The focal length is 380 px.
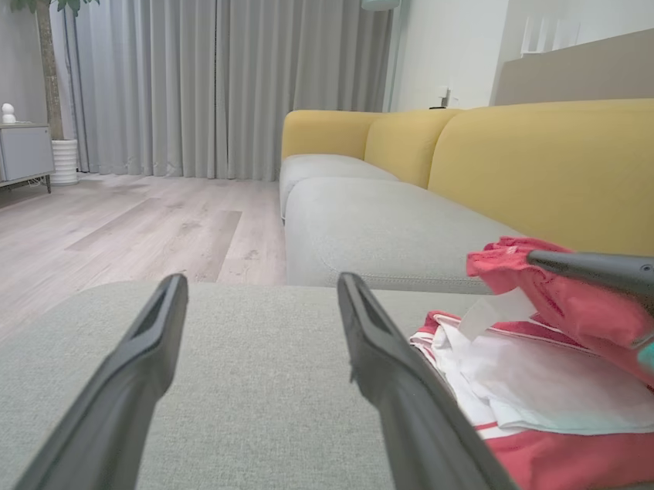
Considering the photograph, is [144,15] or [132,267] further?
[144,15]

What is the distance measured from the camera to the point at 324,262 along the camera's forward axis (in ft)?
2.393

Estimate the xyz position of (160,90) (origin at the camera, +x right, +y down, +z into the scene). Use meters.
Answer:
(-1.524, -1.438, 3.324)

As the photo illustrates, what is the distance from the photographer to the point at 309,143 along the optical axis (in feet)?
9.279

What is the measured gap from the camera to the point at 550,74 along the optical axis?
1510 millimetres

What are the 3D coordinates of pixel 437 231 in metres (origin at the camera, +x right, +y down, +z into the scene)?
(0.231, -0.027, 0.859)

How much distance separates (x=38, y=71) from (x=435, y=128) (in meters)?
3.051

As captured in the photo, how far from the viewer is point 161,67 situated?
10.727ft

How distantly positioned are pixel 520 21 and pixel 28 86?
3229 mm

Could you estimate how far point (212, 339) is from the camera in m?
0.350

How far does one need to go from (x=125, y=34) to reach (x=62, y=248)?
8.495ft

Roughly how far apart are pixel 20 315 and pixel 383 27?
3.594 m

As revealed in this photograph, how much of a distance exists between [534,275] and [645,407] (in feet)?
0.371

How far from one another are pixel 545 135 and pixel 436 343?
2.968 feet

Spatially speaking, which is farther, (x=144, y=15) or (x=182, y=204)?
(x=144, y=15)

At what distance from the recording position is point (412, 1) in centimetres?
299.6

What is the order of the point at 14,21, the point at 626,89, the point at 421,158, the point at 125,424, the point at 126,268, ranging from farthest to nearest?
the point at 14,21, the point at 421,158, the point at 126,268, the point at 626,89, the point at 125,424

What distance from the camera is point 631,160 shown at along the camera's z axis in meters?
0.799

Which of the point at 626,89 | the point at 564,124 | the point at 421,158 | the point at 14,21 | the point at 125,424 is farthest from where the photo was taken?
the point at 14,21

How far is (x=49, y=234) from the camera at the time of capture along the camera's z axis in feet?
5.426

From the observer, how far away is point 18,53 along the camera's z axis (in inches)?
96.04

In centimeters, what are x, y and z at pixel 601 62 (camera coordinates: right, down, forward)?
(82.8, -55.6, 127.4)

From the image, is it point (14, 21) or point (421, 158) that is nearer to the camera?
point (421, 158)
